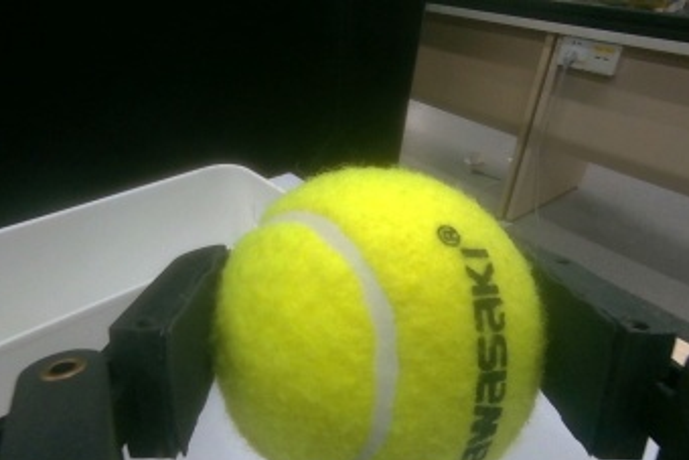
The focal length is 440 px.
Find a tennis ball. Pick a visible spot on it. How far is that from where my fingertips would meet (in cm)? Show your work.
Where the fingertips would meet: at (364, 268), depth: about 11.2 cm
Tennis ball: at (379, 329), depth: about 5.7 cm
Forward = object depth - fingertip depth = 5.7 - 11.2 = -5.5 cm
Right of the fingertips: about -0.2 cm
Down from the fingertips: about 0.5 cm
Distance = sqrt(forward^2 + right^2 + down^2) = sqrt((-5.5)^2 + (-0.2)^2 + 0.5^2) = 5.5 cm
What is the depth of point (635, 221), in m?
1.784
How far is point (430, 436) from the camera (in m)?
0.061
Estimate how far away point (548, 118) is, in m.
1.504
